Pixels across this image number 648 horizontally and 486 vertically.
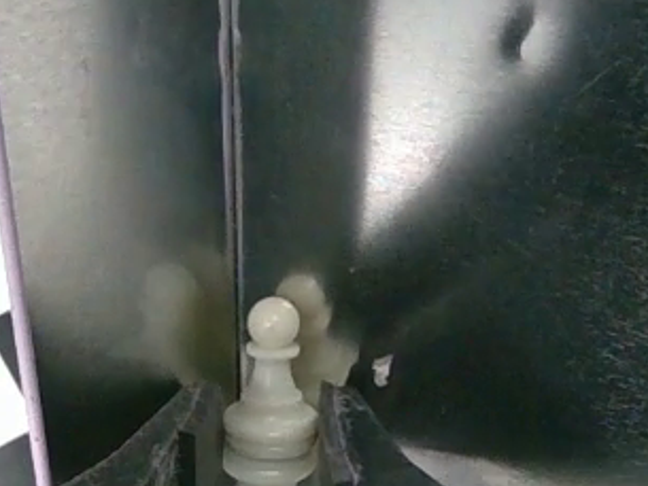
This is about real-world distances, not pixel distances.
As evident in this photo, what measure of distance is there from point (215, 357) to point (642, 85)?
8.9 centimetres

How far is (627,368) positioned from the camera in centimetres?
15.2

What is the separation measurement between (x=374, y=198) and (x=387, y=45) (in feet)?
0.09

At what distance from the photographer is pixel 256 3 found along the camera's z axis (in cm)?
15.8

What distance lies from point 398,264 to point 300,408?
34mm

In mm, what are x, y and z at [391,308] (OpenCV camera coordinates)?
(12, 12, 170)

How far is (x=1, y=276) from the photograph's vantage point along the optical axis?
248 millimetres

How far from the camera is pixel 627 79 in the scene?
138 millimetres

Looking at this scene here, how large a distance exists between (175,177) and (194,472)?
0.175 feet

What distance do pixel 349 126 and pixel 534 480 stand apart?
7.2 centimetres

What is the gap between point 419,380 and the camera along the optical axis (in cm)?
17.2

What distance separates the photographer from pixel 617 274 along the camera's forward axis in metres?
0.15

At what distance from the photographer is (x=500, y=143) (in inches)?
5.90

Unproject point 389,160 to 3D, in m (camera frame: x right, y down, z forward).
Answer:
(0.011, -0.014, 0.159)

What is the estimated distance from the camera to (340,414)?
12.1 centimetres

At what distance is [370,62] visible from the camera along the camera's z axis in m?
0.15

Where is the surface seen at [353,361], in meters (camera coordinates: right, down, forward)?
(0.006, 0.023, 0.177)
